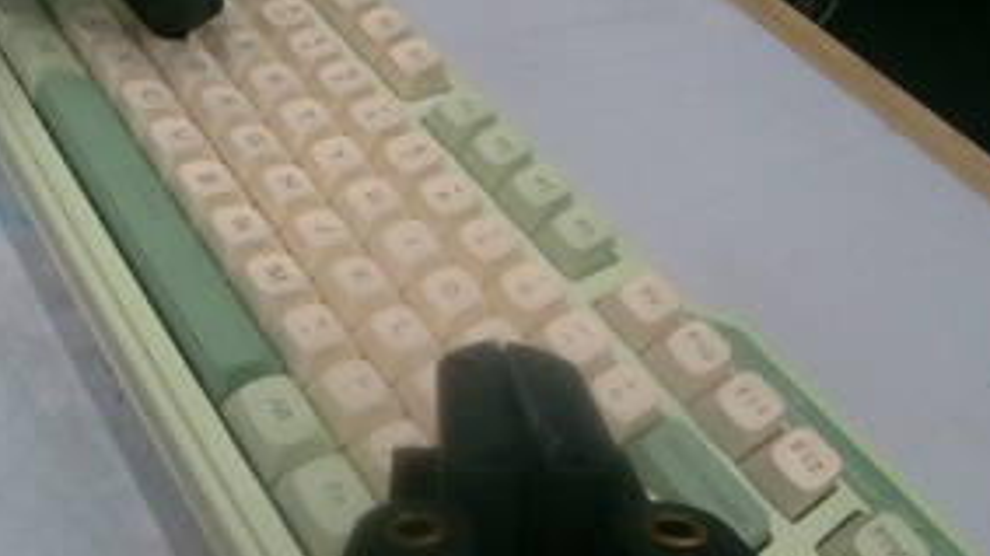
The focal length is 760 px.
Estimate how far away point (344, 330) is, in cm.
18.4
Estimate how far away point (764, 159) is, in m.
0.34
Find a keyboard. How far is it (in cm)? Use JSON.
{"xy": [309, 222], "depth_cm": 20.2}
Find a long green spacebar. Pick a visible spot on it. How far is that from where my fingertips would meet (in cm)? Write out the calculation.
Where the fingertips would meet: pixel (499, 432), depth ≈ 11.2 cm
Long green spacebar: pixel (208, 319), depth ≈ 17.9 cm
Forward = object depth − fingertip depth = 17.9 − 11.2 = 6.7 cm
Right of the fingertips ≈ -6.3 cm
Down from the fingertips ≈ -2.3 cm
Total distance = √(forward² + right² + down²) = √(6.7² + (-6.3)² + (-2.3)²) = 9.5 cm
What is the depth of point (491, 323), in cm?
19.4
